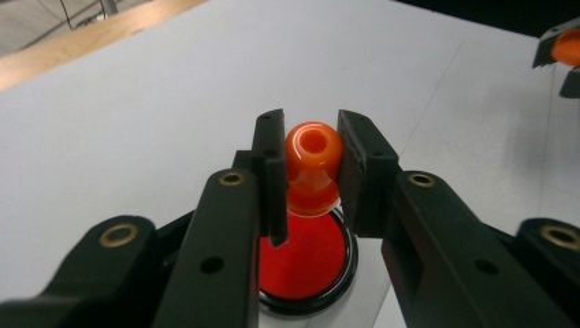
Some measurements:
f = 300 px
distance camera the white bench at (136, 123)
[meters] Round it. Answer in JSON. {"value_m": 0.22}
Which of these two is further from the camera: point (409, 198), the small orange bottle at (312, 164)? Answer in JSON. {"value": "small orange bottle at (312, 164)"}
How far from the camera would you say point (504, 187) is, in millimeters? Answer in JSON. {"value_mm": 202}
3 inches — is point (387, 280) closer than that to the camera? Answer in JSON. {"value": false}
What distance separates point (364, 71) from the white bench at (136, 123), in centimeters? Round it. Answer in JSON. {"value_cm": 21}
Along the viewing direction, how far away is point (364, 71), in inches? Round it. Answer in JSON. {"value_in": 11}
